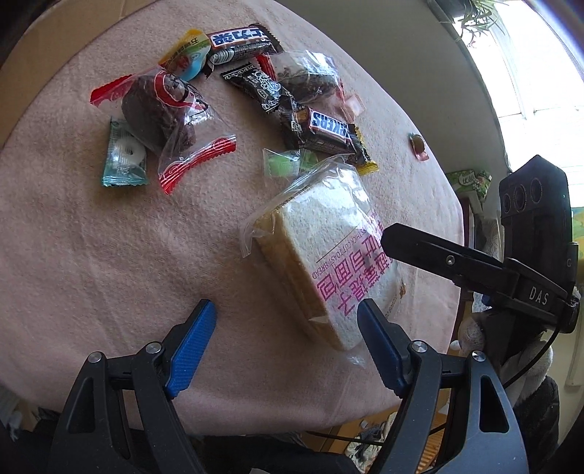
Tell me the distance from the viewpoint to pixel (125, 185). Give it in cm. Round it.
8 cm
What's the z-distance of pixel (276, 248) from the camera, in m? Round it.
0.12 m
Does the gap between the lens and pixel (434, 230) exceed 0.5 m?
no
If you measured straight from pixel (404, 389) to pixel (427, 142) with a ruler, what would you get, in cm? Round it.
94 cm
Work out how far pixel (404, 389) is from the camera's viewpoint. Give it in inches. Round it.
2 in
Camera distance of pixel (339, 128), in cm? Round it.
15 cm
